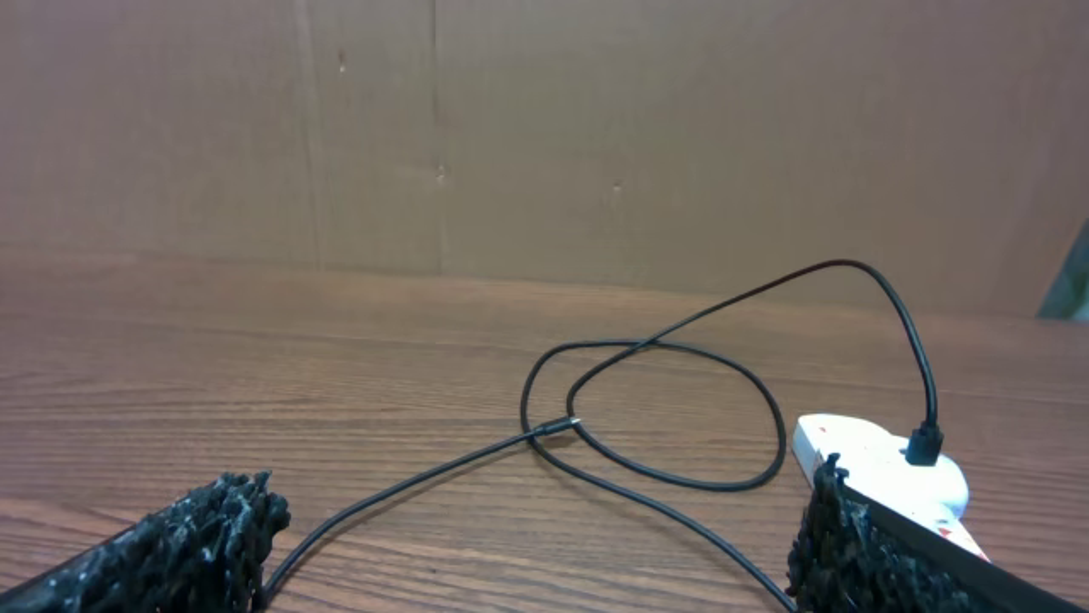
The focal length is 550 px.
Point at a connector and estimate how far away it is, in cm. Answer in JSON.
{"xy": [924, 443], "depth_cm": 28.4}
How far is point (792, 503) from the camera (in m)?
0.341
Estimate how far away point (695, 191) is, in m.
0.585
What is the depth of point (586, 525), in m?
0.320
